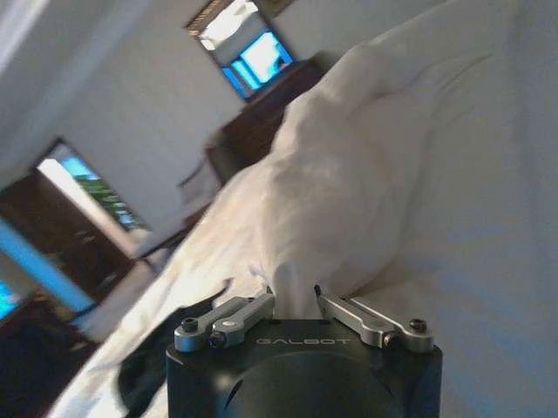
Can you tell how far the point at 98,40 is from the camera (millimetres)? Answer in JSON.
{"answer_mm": 3595}

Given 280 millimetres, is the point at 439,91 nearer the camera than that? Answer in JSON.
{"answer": false}

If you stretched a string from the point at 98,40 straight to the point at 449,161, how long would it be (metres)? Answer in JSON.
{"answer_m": 4.146}

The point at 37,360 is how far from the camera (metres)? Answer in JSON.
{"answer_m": 2.505}

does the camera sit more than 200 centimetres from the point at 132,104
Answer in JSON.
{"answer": true}

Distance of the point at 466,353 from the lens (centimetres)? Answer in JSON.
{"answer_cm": 28.5}

